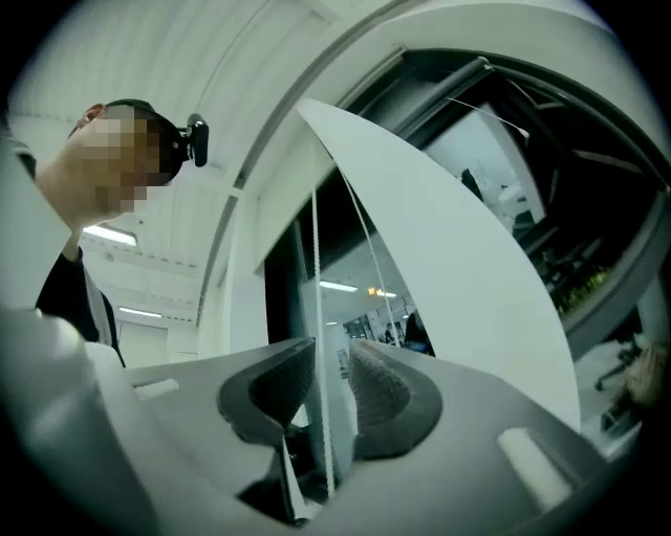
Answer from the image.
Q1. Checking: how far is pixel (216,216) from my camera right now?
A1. Roughly 51.2 in from the viewpoint.

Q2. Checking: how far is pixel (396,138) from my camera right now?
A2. Roughly 6.2 in from the viewpoint.

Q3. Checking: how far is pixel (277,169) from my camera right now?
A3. Roughly 40.8 in from the viewpoint.

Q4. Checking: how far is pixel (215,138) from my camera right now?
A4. Roughly 34.8 in from the viewpoint.

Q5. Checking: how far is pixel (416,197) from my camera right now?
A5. Roughly 5.1 in from the viewpoint.

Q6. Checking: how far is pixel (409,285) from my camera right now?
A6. Roughly 4.7 in from the viewpoint.

